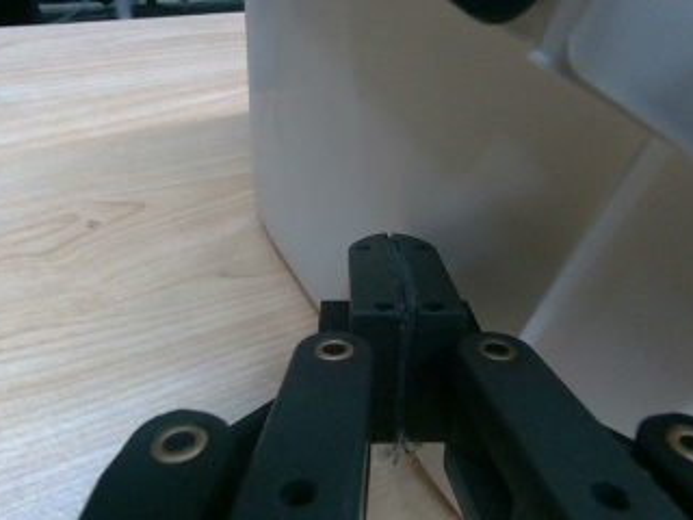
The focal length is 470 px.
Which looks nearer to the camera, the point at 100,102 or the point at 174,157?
the point at 174,157

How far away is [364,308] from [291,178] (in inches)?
3.60

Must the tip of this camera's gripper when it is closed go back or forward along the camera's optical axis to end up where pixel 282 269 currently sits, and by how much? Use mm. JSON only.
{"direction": "forward", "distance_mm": 75}

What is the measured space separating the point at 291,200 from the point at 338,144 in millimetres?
53

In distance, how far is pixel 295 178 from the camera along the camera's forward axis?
0.514 feet

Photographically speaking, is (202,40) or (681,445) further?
(202,40)

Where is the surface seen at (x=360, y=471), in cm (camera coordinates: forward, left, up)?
(5.2, -0.2, -2.3)

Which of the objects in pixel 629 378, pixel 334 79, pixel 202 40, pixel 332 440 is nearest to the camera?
pixel 332 440

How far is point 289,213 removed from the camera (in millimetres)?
170

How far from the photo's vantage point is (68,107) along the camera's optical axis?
248 mm

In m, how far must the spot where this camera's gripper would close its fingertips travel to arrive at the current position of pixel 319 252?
0.05

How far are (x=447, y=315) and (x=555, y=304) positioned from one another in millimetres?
20

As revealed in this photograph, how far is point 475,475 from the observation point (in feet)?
0.23

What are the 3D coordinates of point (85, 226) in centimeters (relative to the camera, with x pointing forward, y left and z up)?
(19.1, 10.7, 1.4)

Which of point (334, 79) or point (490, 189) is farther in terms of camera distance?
point (334, 79)

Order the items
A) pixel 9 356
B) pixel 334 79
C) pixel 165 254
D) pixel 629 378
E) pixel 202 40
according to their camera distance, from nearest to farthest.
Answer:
pixel 629 378, pixel 334 79, pixel 9 356, pixel 165 254, pixel 202 40

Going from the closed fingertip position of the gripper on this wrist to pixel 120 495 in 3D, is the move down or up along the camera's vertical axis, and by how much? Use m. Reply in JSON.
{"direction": "down", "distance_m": 0.018}

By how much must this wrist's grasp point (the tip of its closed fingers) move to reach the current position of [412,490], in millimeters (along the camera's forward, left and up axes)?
(22, -10, -59)

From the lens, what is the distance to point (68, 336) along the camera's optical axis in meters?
0.16

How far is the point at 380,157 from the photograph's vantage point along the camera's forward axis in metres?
0.10

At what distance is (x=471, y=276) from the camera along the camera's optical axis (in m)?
0.10

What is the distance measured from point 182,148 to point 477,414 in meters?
0.21

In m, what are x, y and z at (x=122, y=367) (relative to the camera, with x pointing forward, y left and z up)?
(0.151, 0.073, -0.035)

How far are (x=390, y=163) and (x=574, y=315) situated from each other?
4.6 cm

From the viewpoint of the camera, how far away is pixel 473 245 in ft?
0.30

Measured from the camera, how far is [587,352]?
3.21 inches

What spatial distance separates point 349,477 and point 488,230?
0.174ft
